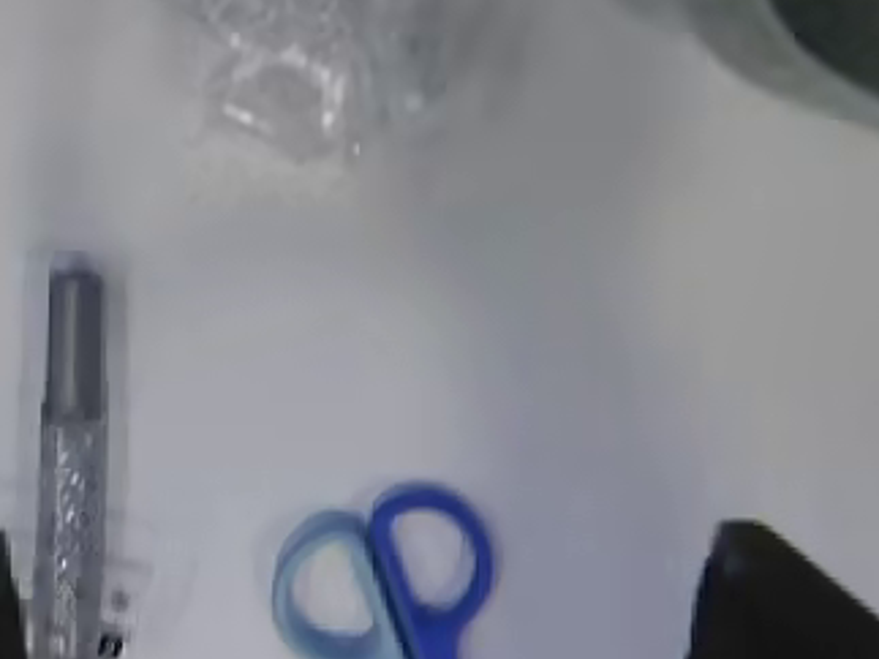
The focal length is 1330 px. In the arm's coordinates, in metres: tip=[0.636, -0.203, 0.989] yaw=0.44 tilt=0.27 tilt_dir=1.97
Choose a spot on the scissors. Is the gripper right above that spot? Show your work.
Scissors: at (409, 649)
Going straight down, the gripper lands at: (327, 261)
Gap right in the image ≈ 0.019 m
Gap up in the image ≈ -0.092 m
Image right, in the arm's axes = (cos(yaw), sin(yaw)) = (cos(0.44), sin(0.44)) = (0.905, 0.426)
Image up, in the arm's axes = (-sin(yaw), cos(yaw)) = (-0.426, 0.905)
Move = gap right × image right + gap up × image up = 0.019 × (0.905, 0.426) + (-0.092) × (-0.426, 0.905) = (0.056, -0.075) m
Target = tip + move = (0.636, -0.203) + (0.056, -0.075) = (0.692, -0.278) m
Distance to move = √(0.056² + (-0.075)²) = 0.094 m
Lined up (within 0.02 m)? 0.094 ≥ 0.02, so no
